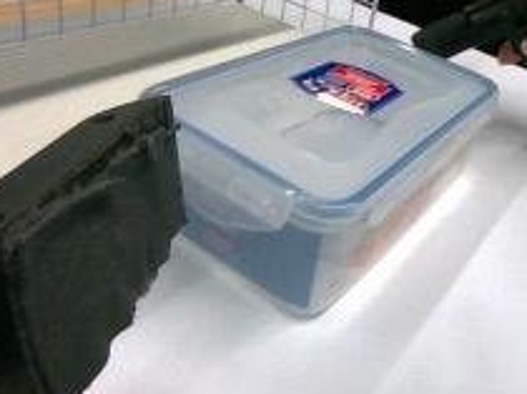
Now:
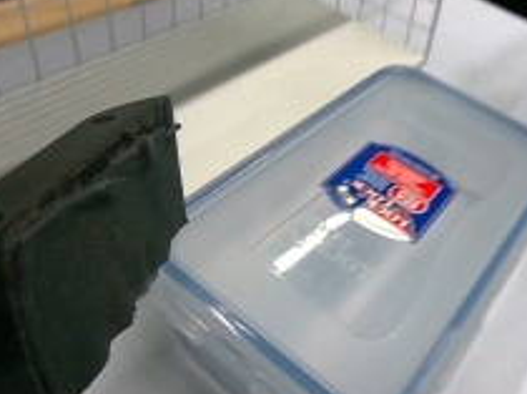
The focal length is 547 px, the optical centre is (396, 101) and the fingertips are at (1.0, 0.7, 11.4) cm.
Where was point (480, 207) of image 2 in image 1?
[424, 104]
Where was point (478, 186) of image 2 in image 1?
[422, 93]
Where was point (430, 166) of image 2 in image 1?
[382, 78]
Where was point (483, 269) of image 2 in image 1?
[428, 138]
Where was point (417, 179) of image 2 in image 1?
[371, 83]
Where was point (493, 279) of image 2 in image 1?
[436, 142]
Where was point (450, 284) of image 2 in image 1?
[399, 144]
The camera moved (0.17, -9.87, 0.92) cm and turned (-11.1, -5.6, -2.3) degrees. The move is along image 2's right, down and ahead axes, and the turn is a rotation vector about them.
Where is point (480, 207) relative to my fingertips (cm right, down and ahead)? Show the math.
Same point in image 1: (424, 104)
Lens distortion: small
Without the rotation = (424, 104) rotated by (11.1, 5.6, 2.3) degrees = (481, -2)
Parallax in y = -2 - 207 = -209 px
Pixels from centre = -2 - 101 = -103 px
Depth = (focal length · move down - pixels from centre · move ahead) / parallax = (547 · (-9.87) - (-103) · 0.92) / (-209) = (-5398.89 - (-94.76)) / (-209) = -5304.13 / (-209) = 25.4 cm
Right of the camera = (x - centre x) · depth / focal length = (480 - 396) · 25.4 / 547 = 3.9 cm
Down from the camera = (y - centre y) · depth / focal length = (207 - 101) · 25.4 / 547 = 4.9 cm
From the fingertips = (right, down, depth) - fingertips = (3.9, 4.9, 25.4) - (1.0, 0.7, 11.4) = (2.9, 4.2, 14.0) cm
Between the fingers? no
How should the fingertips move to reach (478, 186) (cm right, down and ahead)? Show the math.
Same point in image 1: (422, 93)
Lens distortion: small
Without the rotation = (422, 93) rotated by (11.1, 5.6, 2.3) degrees = (480, -13)
Parallax in y = -13 - 186 = -199 px
Pixels from centre = -13 - 101 = -114 px
Depth = (focal length · move down - pixels from centre · move ahead) / parallax = (547 · (-9.87) - (-114) · 0.92) / (-199) = (-5398.89 - (-104.88)) / (-199) = -5294.01 / (-199) = 26.6 cm
Right of the camera = (x - centre x) · depth / focal length = (478 - 396) · 26.6 / 547 = 4.0 cm
Down from the camera = (y - centre y) · depth / focal length = (186 - 101) · 26.6 / 547 = 4.1 cm
From the fingertips = (right, down, depth) - fingertips = (4.0, 4.1, 26.6) - (1.0, 0.7, 11.4) = (3.0, 3.4, 15.2) cm
Between the fingers? no
